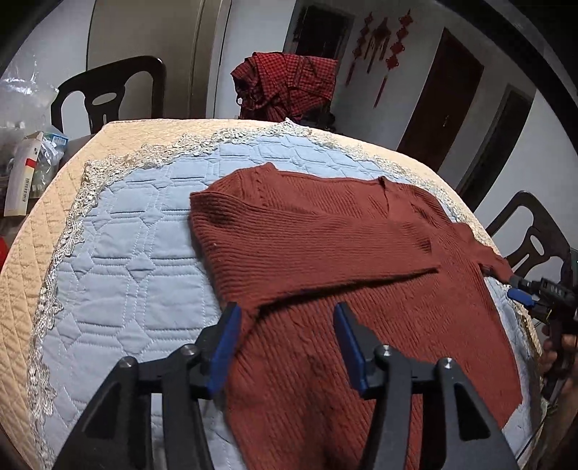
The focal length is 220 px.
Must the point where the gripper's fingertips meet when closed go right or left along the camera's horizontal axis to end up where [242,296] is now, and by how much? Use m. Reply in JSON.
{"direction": "left", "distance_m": 0.028}

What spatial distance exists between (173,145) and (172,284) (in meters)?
0.26

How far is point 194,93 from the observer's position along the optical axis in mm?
710

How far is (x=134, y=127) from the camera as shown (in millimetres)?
336

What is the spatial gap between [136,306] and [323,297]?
5.50 inches

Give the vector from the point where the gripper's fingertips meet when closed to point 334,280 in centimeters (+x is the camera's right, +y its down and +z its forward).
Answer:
(3.9, -1.0, 4.2)

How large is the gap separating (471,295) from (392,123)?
2442 millimetres

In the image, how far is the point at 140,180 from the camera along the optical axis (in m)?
0.22

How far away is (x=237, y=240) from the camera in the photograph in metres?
0.17

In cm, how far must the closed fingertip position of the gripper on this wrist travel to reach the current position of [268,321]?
1.9

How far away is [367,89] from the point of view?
2.12 meters

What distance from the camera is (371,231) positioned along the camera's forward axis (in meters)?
0.23

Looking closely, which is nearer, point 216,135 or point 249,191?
point 249,191

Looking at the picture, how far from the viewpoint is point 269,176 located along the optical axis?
24.4 cm

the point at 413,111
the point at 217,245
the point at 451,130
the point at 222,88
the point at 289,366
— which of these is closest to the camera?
the point at 289,366

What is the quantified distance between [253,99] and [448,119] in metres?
2.61

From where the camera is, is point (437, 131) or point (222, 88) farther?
point (437, 131)

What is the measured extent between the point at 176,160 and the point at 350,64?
338.5cm

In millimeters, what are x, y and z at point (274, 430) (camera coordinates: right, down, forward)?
(-6, 103, 95)

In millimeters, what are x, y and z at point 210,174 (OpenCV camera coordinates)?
(-93, -92, 254)

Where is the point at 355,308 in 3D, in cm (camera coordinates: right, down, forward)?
(5.3, 4.6, 16.1)

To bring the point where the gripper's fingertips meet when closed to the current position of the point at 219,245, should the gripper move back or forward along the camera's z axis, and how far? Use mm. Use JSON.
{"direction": "forward", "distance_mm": 33}

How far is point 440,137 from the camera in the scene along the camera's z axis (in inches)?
81.82

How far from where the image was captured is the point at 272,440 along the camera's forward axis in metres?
0.09

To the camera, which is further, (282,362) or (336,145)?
(336,145)

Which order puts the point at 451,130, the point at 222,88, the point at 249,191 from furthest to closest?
the point at 451,130 → the point at 222,88 → the point at 249,191

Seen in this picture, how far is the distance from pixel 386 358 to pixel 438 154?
10.473 ft
